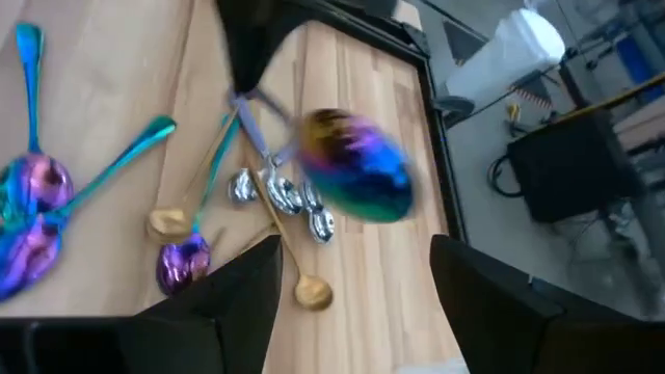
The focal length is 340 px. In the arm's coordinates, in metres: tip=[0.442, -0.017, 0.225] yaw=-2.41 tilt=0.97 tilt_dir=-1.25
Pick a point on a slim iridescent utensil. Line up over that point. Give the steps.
Slim iridescent utensil: at (183, 260)
Going straight down, the gripper lands at: (206, 325)
Gap right in the image ~ -0.031 m
Gap up in the image ~ 0.044 m
Image right, in the arm's axes = (cos(yaw), sin(yaw)) = (cos(-2.41), sin(-2.41)) = (-0.744, -0.668)
Image up, in the arm's axes = (-sin(yaw), cos(yaw)) = (0.668, -0.744)
Move = gap right * image right + gap up * image up = -0.031 * (-0.744, -0.668) + 0.044 * (0.668, -0.744) = (0.052, -0.012) m
Goal = tip + move = (0.442, -0.017) + (0.052, -0.012) = (0.494, -0.029) m
Distance to move = sqrt(0.052**2 + (-0.012)**2) = 0.053 m
Lined up to begin with (within 0.02 m)? 0.053 >= 0.02, so no
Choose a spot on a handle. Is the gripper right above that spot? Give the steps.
Handle: at (160, 128)
Going straight down, the gripper lands at: (206, 325)
Gap right in the image ~ -0.076 m
Gap up in the image ~ 0.173 m
Image right, in the arm's axes = (cos(yaw), sin(yaw)) = (cos(-2.41), sin(-2.41)) = (-0.744, -0.668)
Image up, in the arm's axes = (-sin(yaw), cos(yaw)) = (0.668, -0.744)
Move = gap right * image right + gap up * image up = -0.076 * (-0.744, -0.668) + 0.173 * (0.668, -0.744) = (0.172, -0.078) m
Goal = tip + move = (0.442, -0.017) + (0.172, -0.078) = (0.614, -0.095) m
Distance to move = sqrt(0.172**2 + (-0.078)**2) = 0.189 m
Lined up (within 0.02 m)? 0.189 >= 0.02, so no
